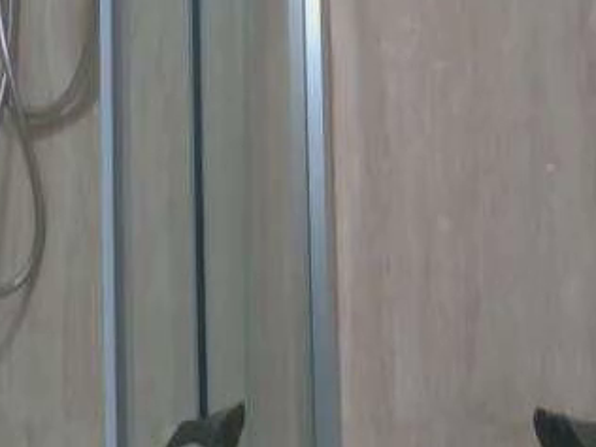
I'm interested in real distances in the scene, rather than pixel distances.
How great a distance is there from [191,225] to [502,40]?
1.815 feet

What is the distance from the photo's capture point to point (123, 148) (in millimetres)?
439

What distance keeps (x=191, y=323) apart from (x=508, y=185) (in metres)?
0.52

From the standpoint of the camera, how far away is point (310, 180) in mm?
847

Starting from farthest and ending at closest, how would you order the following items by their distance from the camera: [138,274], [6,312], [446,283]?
[6,312]
[446,283]
[138,274]

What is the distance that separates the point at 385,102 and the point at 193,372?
1.671 ft

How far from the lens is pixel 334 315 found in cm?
87.9

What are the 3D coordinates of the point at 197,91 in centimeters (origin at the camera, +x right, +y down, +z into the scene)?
(-7.7, -7.5, 48.3)

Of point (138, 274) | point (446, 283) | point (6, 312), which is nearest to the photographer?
point (138, 274)

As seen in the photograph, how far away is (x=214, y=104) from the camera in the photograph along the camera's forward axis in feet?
1.69

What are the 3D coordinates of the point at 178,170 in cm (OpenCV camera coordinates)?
(-9.1, -3.0, 48.1)

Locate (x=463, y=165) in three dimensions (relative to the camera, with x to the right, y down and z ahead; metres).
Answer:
(0.233, -0.062, 0.853)

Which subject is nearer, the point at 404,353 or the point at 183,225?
the point at 183,225

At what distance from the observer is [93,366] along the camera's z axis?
93.0 centimetres

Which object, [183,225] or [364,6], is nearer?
[183,225]

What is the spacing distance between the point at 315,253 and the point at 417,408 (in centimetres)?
21.6

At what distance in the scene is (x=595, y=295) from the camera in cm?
78.0

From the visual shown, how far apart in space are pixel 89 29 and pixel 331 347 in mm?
496

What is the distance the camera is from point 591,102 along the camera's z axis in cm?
78.9

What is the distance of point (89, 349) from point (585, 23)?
782 millimetres

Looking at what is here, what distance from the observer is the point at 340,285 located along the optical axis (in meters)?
0.90

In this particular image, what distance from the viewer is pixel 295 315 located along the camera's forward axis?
83.9 centimetres
